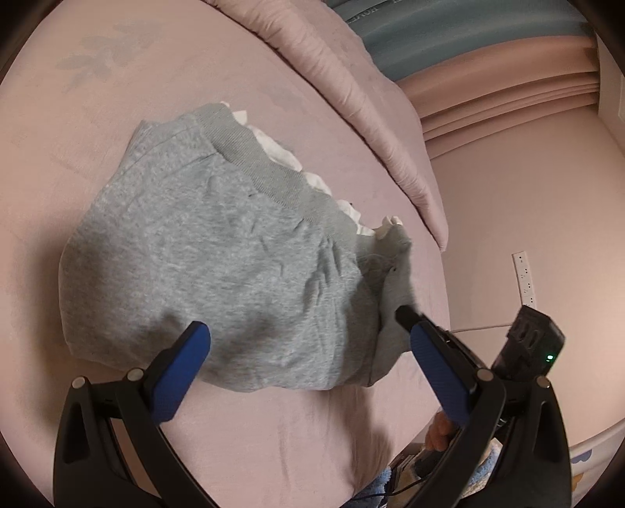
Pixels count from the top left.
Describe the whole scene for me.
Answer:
A grey fabric garment lies bunched up on a pale pink bed sheet, with a bit of white material showing along its far edge. Black gripper fingers with blue pads reach in from the bottom, and a hand and a second black device with a green light are at the right. Pink folded bedding, blue-grey and pink fabric, and a pale wall with a power strip are in the background.
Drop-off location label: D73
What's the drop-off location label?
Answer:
D73
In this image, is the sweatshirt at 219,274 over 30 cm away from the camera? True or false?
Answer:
false
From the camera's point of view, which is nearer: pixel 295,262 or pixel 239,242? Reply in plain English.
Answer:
Closer: pixel 239,242
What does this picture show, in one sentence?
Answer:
A wrist or gripper camera view of a black gripper with blue pads in front of a grey garment on a pink bed.
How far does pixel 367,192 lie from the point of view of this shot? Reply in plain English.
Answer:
Somewhere near 46.2 cm.
